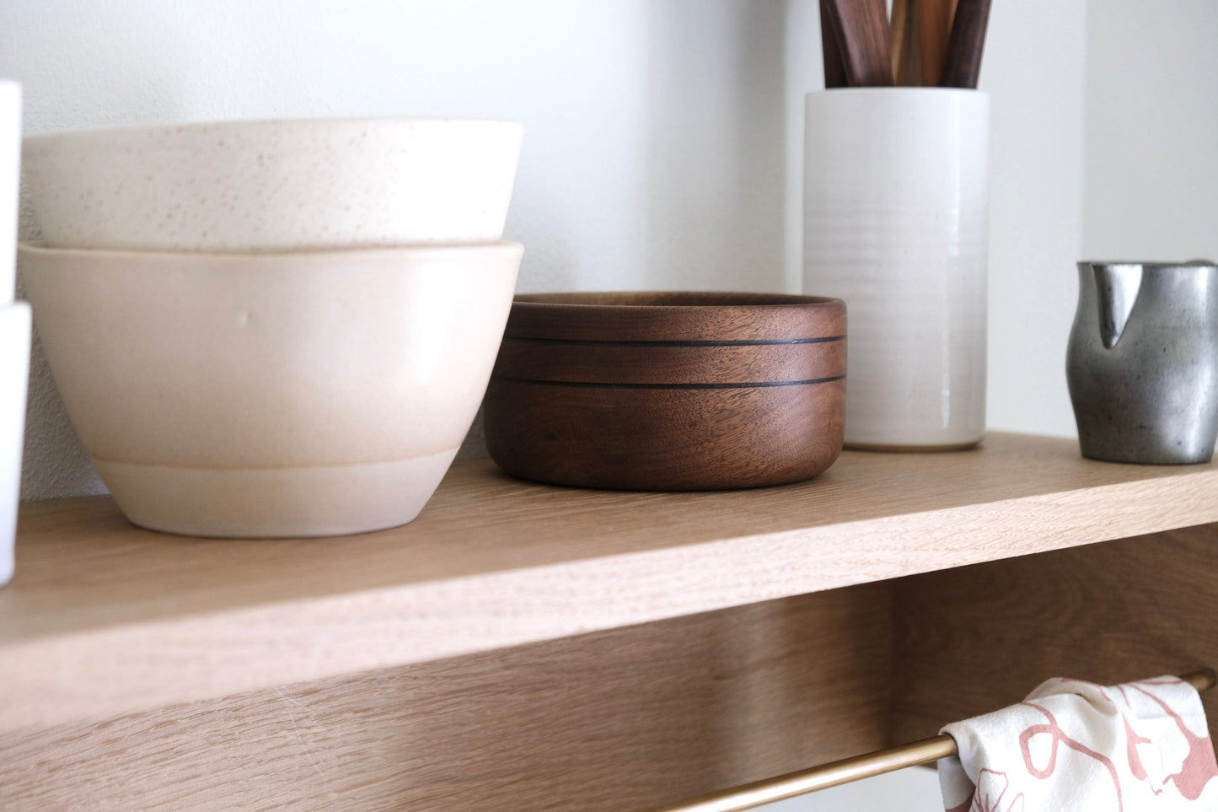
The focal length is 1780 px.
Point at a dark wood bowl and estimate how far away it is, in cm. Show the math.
Location: (668, 390)
Opposite edges: (487, 395), (843, 383)
Size in pixels = sqrt((843 - 487)^2 + (395 - 383)^2) = 356 px
Real size: about 13.9 cm
Distance = focal length * real size / size in pixels = 1780 * 13.9 / 356 = 69.5 cm
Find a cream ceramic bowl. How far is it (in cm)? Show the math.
Location: (270, 378)
Opposite edges: (55, 378), (490, 371)
Size in pixels = sqrt((490 - 55)^2 + (378 - 371)^2) = 435 px
Real size: about 14.4 cm
Distance = focal length * real size / size in pixels = 1780 * 14.4 / 435 = 58.9 cm
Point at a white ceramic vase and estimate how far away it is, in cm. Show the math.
Location: (904, 256)
Opposite edges: (887, 88), (921, 449)
Size in pixels = sqrt((921 - 887)^2 + (449 - 88)^2) = 363 px
Real size: about 17.1 cm
Distance = focal length * real size / size in pixels = 1780 * 17.1 / 363 = 83.9 cm
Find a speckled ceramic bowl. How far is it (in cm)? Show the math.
Location: (274, 185)
Opposite edges: (29, 189), (512, 178)
Size in pixels = sqrt((512 - 29)^2 + (189 - 178)^2) = 483 px
Real size: about 15.7 cm
Distance = focal length * real size / size in pixels = 1780 * 15.7 / 483 = 57.9 cm
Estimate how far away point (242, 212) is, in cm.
57.2
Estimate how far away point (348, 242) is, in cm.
58.3
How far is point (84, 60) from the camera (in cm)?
68.8
